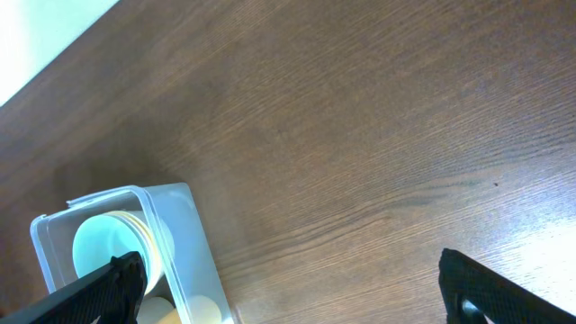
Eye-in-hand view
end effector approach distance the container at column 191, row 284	6.9 inches.
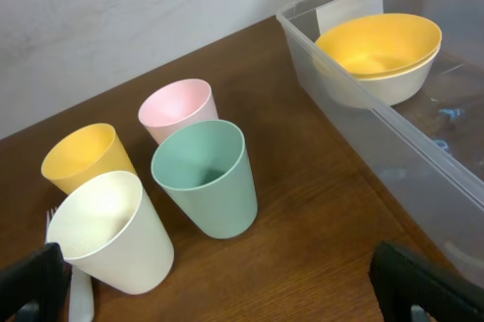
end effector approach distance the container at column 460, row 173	2.7 inches.
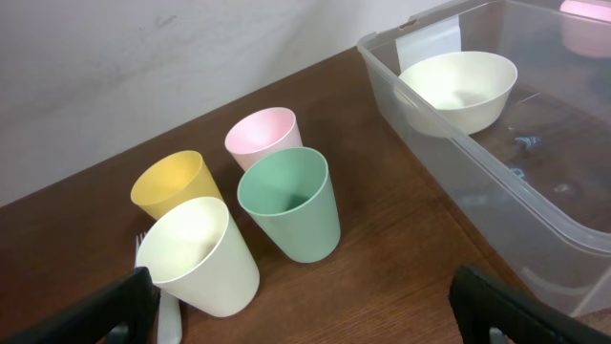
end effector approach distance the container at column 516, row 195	2.9 inches.
